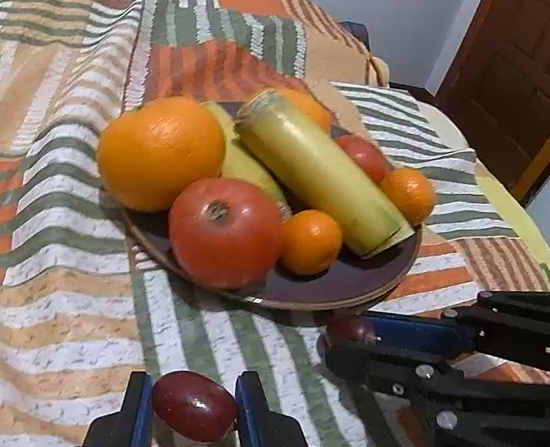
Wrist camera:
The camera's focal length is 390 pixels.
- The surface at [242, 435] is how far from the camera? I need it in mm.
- 96 mm
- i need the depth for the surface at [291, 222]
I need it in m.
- 0.200 m
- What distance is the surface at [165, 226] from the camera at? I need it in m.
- 0.198 m
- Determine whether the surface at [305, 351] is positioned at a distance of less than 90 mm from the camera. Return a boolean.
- false
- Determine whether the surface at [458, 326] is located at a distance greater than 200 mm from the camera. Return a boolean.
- false
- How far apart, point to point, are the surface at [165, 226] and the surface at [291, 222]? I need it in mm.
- 65 mm
